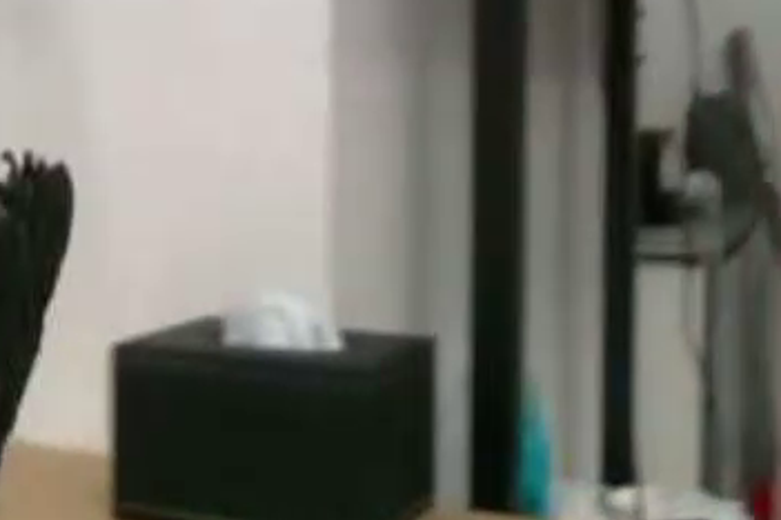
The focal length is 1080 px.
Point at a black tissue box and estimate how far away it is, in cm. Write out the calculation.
Position in the image: (274, 447)
Edges: (114, 423), (433, 452)
Size in pixels = sqrt((433 - 114)^2 + (452 - 423)^2) = 320 px
True size: about 22.1 cm
Depth = focal length * true size / size in pixels = 1080 * 22.1 / 320 = 74.6 cm
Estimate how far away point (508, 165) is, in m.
0.916
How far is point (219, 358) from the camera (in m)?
0.721
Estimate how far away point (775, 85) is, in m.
2.679
